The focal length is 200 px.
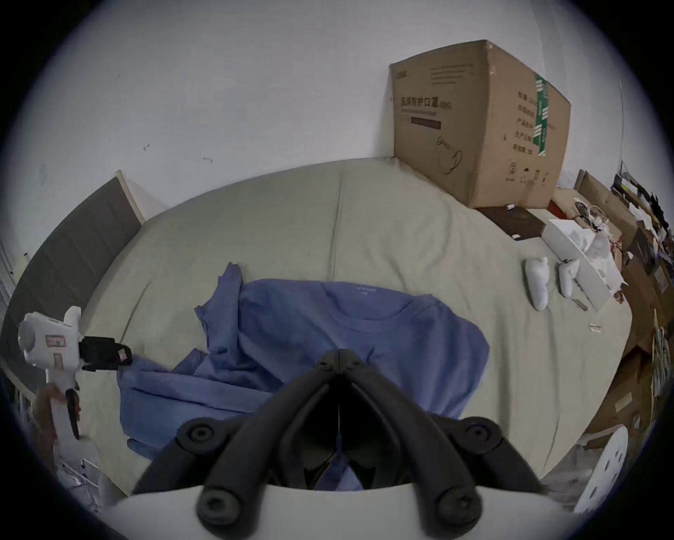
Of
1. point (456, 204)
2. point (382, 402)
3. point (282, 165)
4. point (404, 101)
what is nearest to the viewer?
point (382, 402)

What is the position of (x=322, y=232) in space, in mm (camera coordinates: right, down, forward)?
(-32, -83, 426)

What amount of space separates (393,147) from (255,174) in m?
0.705

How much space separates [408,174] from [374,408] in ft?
2.564

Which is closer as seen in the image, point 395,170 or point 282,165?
point 395,170

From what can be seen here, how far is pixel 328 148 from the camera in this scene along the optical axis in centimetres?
83.5

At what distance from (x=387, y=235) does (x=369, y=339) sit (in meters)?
0.239

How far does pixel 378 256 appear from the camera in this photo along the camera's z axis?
0.353 metres

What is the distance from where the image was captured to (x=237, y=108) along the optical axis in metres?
0.613

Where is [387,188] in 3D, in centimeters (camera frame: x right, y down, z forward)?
(15.6, -25.2, 57.2)

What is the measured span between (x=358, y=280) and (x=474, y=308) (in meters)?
0.190

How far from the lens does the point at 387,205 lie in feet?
1.619

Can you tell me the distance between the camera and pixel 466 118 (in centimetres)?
36.3

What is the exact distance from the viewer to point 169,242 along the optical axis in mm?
512

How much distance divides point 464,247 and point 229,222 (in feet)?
2.006

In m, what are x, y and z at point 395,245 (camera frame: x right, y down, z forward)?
(0.113, -0.048, 0.372)

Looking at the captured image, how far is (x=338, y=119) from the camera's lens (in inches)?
29.33

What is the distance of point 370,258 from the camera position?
0.352 m

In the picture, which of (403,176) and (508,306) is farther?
(403,176)

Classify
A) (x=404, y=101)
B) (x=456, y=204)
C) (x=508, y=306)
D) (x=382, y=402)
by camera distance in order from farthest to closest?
(x=404, y=101) → (x=456, y=204) → (x=508, y=306) → (x=382, y=402)

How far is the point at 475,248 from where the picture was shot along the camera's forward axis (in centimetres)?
34.9

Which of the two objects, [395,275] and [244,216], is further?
[244,216]

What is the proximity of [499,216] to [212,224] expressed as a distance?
868mm
